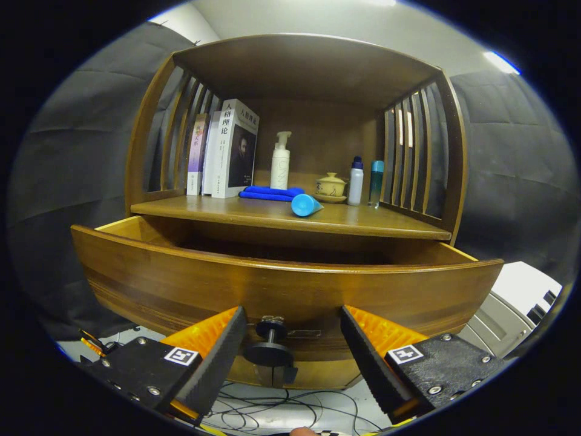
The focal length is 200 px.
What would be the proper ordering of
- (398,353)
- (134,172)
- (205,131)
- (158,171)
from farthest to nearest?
(158,171)
(205,131)
(134,172)
(398,353)

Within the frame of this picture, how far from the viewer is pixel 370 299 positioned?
136mm

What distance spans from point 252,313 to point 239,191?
39.2 centimetres

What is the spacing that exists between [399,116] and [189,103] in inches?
21.75

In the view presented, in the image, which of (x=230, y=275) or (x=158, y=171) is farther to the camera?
(x=158, y=171)

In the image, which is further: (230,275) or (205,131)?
(205,131)

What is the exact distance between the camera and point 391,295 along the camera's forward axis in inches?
5.34

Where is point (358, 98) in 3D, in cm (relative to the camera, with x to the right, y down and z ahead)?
(20.3, -41.7, 46.8)

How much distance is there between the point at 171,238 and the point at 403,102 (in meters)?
0.687

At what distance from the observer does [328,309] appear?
0.454 ft

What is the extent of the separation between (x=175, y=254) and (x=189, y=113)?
42.4 cm

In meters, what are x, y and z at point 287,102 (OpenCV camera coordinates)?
(-0.009, -0.434, 0.542)

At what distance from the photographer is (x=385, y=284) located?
134 millimetres

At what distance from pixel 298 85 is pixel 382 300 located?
1.925 feet

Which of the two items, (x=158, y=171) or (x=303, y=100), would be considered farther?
(x=158, y=171)

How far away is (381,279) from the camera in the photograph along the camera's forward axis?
0.436 ft

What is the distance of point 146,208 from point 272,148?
0.426 meters

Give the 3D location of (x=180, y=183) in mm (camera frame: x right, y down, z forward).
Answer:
(-259, -97, 411)

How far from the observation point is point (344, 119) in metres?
0.543

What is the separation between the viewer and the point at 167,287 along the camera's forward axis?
13.9 cm

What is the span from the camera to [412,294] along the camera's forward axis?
0.135m

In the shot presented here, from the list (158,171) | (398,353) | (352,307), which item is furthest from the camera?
(158,171)

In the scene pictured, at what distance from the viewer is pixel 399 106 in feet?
1.348
